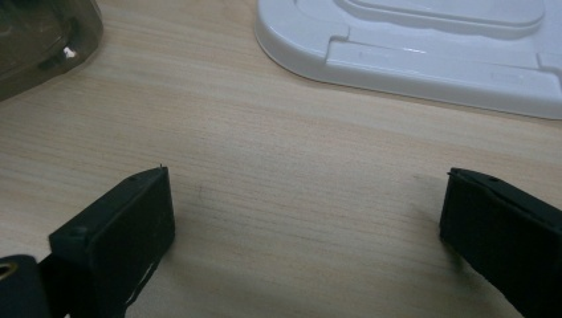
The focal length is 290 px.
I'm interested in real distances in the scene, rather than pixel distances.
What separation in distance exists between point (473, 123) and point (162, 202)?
121mm

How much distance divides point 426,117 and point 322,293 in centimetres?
8.2

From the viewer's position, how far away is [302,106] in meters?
0.121

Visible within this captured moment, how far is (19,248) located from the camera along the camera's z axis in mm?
95

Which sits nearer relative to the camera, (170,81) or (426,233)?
(426,233)

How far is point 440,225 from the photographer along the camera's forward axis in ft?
0.309

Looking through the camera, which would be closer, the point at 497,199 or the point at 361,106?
the point at 497,199

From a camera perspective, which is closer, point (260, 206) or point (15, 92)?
point (260, 206)

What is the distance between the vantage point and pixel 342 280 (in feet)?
0.297

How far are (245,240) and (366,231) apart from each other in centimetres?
4.1

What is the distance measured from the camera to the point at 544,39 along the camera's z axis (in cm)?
12.9

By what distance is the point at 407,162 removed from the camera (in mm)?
110

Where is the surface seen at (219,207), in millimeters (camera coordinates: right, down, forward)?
(-21, 17, 102)

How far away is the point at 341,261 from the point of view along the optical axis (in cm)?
9.3

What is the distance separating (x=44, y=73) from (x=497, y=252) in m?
0.179

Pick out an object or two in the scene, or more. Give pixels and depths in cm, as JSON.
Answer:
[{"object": "tinted box", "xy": [41, 40], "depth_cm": 13.4}, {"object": "white lid", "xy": [426, 60], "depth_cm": 12.0}]

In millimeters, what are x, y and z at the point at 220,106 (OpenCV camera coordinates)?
(-25, -22, 121)

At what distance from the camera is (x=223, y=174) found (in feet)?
0.352
